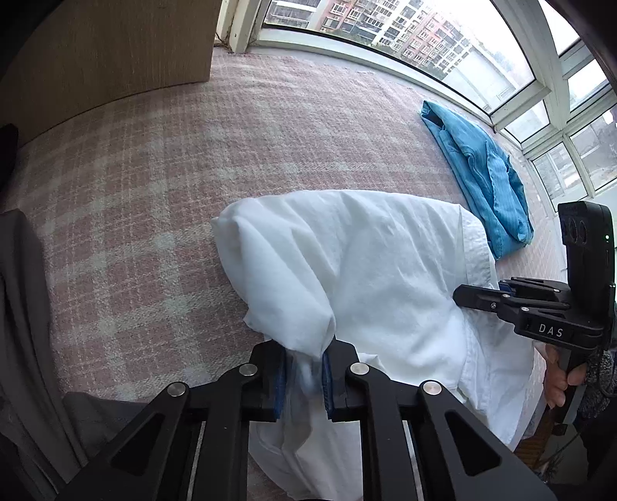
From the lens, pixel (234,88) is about 17.3 centimeters away.
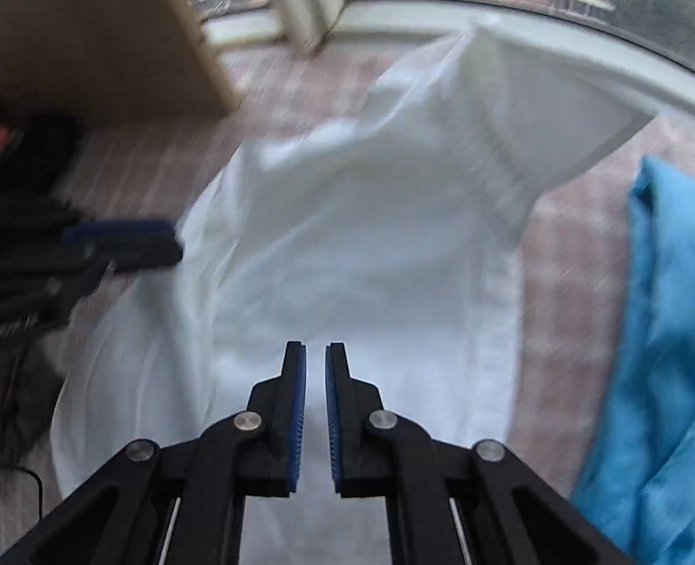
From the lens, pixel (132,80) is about 23.3 centimeters away.
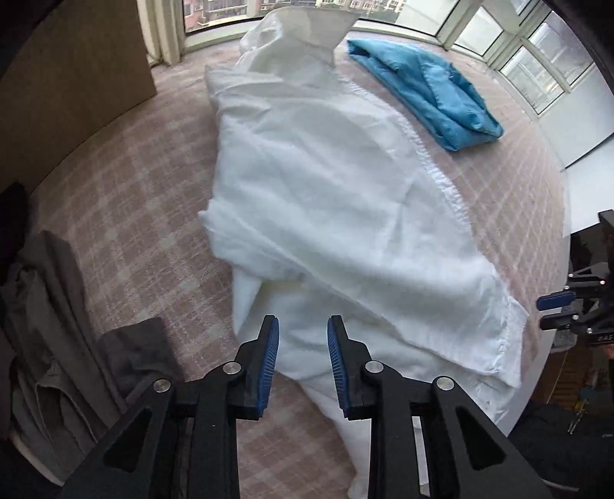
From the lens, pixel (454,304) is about 16.6 centimeters away.
